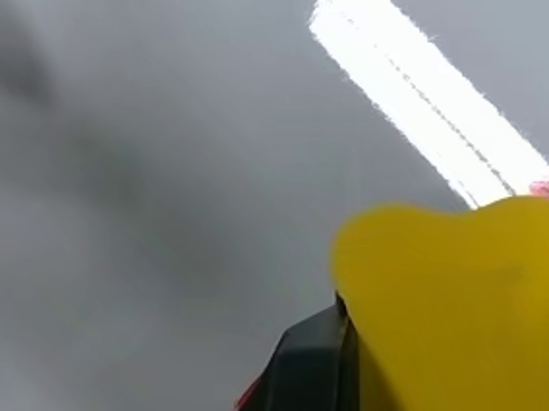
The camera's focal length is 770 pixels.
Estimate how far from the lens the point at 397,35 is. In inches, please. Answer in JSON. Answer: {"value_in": 5.3}
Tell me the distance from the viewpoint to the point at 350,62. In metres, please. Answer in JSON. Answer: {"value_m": 0.135}
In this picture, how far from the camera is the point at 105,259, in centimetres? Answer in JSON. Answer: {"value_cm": 14.0}
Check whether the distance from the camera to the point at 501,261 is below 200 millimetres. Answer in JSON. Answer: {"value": true}
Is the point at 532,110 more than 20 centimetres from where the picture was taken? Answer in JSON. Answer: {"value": false}
